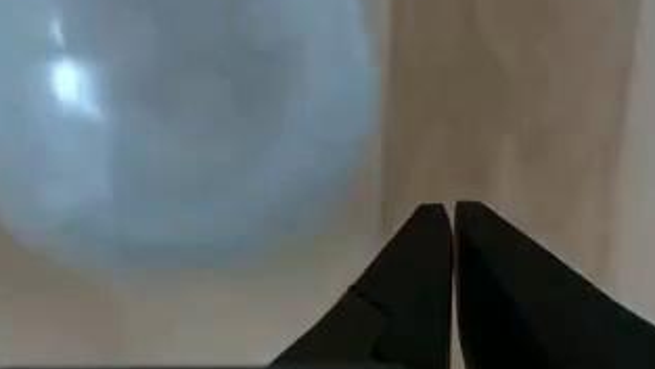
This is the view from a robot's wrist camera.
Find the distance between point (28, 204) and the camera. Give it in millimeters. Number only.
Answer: 112
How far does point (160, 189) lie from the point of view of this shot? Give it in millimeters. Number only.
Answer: 114
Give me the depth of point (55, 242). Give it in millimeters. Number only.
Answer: 115
